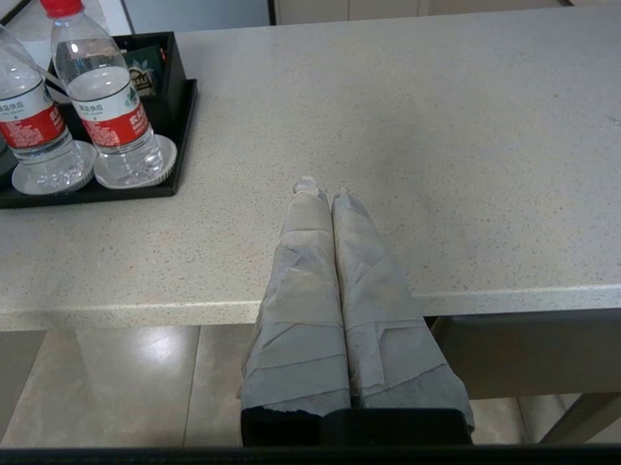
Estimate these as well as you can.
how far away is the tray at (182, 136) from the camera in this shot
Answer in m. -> About 0.522 metres
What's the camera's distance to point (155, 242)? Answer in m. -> About 0.413 metres
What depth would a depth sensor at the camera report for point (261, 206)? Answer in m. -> About 0.449 metres
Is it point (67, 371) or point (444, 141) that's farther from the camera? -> Point (67, 371)
